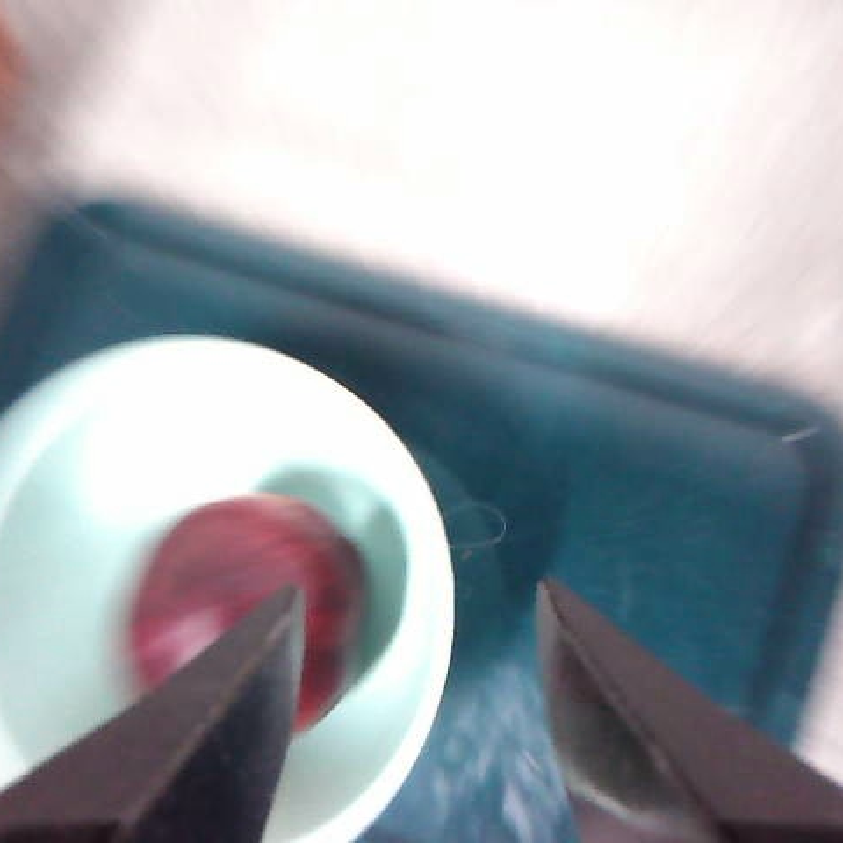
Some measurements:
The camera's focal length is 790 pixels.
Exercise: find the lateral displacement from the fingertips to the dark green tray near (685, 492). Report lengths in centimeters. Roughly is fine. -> 7 cm right
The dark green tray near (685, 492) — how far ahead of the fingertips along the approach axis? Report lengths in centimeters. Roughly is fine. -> around 9 cm
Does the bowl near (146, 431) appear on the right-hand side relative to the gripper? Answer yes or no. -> no
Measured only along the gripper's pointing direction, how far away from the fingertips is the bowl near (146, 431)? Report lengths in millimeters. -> around 91 mm
